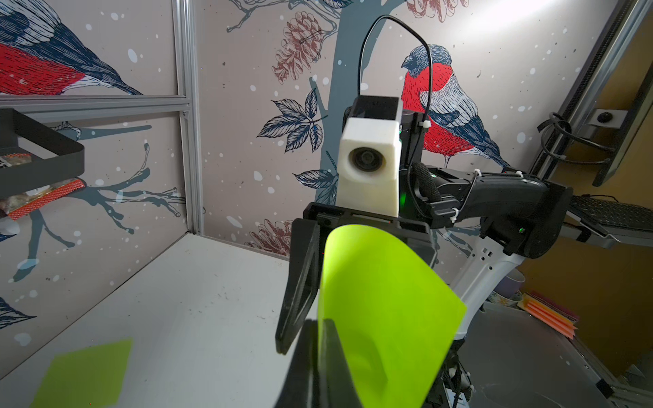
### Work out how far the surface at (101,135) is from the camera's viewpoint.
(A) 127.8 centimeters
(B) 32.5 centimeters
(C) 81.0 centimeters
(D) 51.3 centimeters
D

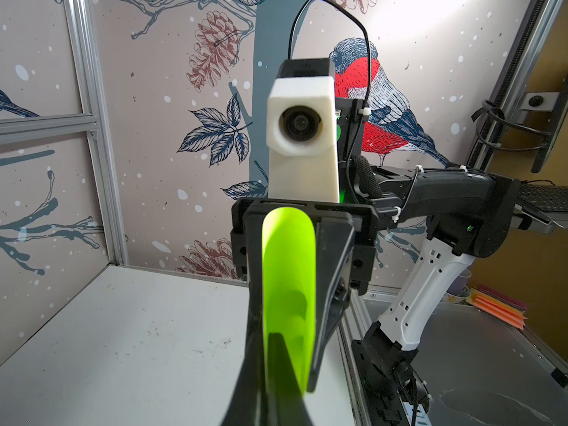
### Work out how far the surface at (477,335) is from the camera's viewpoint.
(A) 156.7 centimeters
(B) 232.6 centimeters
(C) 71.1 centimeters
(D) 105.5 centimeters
C

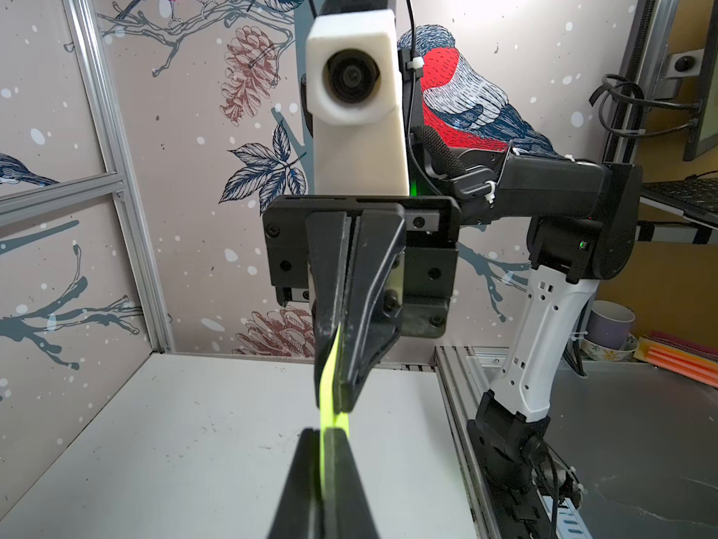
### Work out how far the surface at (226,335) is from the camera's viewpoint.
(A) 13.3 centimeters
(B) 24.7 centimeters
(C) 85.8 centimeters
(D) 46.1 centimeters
C

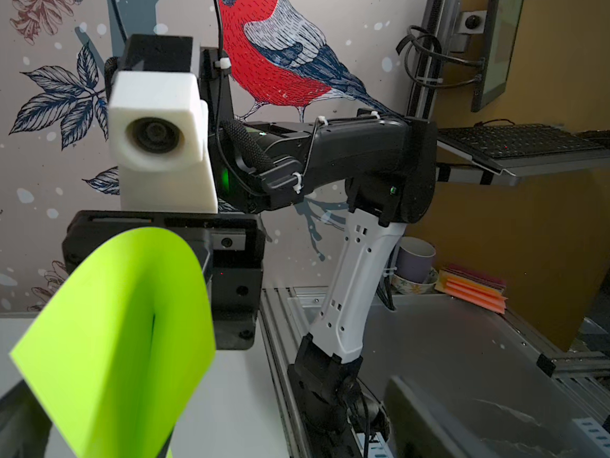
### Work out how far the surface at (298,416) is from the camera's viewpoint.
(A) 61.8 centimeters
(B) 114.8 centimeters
A

